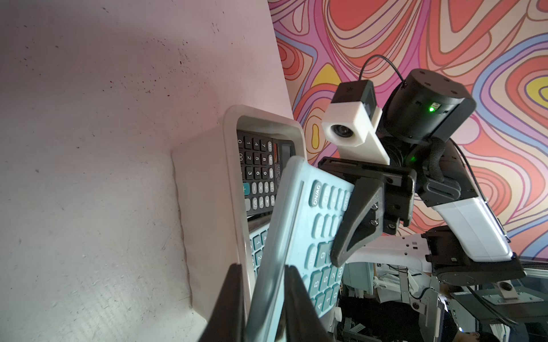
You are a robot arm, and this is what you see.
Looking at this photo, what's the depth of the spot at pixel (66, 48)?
Approx. 20.2 centimetres
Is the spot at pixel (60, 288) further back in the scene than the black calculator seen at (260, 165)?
No
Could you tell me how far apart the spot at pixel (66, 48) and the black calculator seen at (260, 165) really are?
Approx. 25.1 centimetres
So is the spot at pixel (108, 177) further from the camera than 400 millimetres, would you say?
No
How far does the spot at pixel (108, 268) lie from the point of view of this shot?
Approx. 21.4 centimetres
